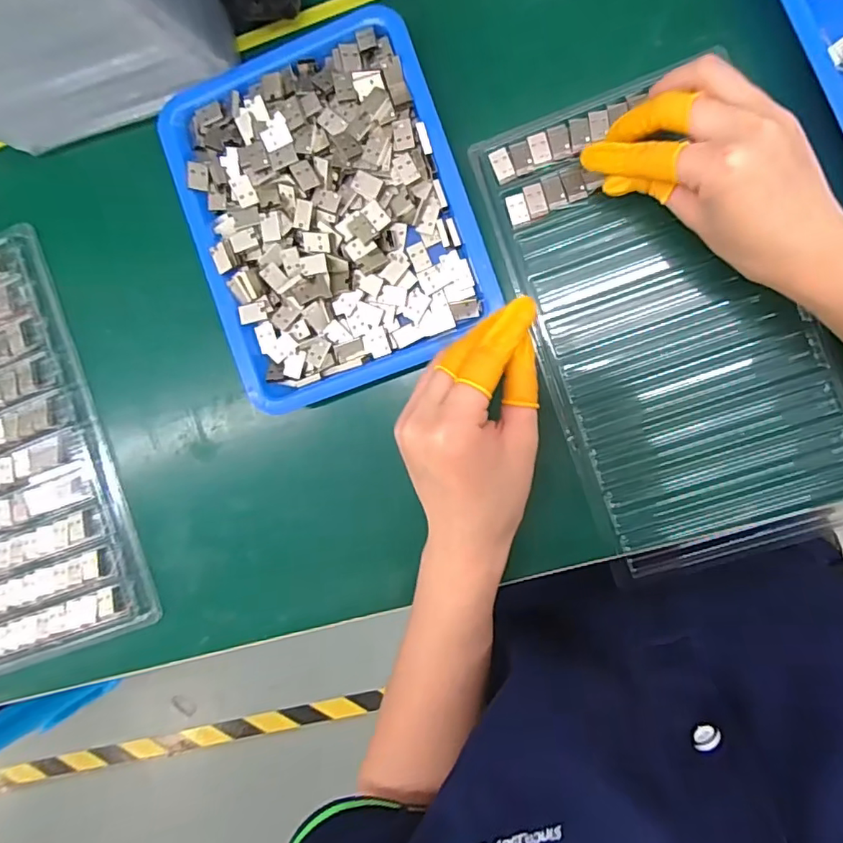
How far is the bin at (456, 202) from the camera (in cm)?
34.0
